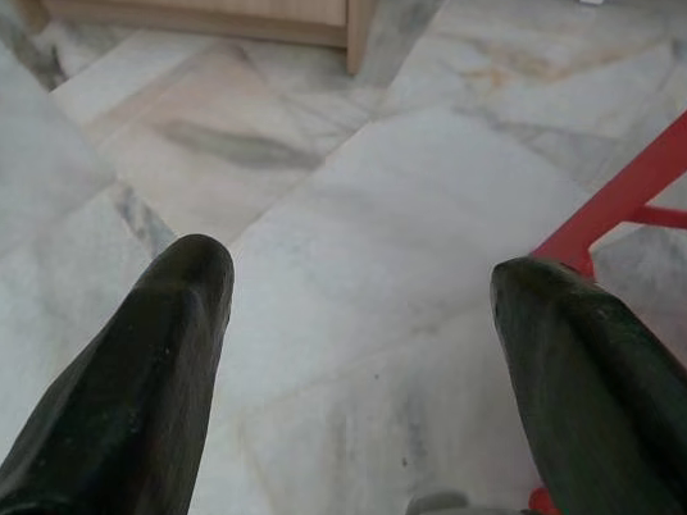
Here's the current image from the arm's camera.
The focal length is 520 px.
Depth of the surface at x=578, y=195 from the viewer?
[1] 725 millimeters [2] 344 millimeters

1

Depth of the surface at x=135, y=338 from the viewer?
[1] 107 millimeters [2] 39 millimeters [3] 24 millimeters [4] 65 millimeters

4

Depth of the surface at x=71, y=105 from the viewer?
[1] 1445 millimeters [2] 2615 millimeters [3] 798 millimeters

3

